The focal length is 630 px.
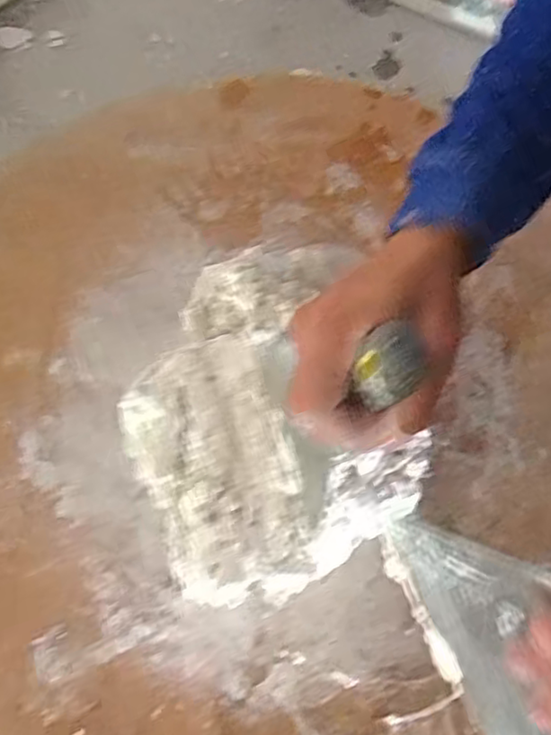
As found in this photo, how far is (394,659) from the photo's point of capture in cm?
42.8

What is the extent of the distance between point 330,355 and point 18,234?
0.363 m

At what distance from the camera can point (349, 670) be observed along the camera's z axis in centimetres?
42.9

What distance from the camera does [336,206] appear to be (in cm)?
52.0

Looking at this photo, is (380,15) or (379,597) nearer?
(379,597)

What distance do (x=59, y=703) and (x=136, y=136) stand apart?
42.0 cm

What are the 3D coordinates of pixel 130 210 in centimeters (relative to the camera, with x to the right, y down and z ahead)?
(-11.9, -13.7, 53.0)

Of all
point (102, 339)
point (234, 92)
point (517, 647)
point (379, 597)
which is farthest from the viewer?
point (234, 92)

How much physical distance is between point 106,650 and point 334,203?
0.355m

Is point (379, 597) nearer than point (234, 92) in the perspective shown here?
Yes

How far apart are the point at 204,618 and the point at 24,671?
11.0 cm

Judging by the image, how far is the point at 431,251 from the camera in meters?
0.294

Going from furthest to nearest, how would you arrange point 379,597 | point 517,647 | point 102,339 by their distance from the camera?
1. point 102,339
2. point 379,597
3. point 517,647

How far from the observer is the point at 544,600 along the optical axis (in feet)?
0.675

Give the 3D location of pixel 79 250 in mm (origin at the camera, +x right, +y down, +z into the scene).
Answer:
(-156, -101, 521)

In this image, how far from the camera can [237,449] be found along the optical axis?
1.427 ft

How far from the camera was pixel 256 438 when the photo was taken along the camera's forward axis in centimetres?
43.7

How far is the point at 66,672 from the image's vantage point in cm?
44.1

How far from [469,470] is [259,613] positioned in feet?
0.551

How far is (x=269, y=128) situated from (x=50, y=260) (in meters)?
0.216

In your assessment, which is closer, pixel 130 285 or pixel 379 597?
pixel 379 597

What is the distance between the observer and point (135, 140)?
21.71 inches

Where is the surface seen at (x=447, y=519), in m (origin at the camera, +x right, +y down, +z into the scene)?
(0.120, 0.098, 0.449)
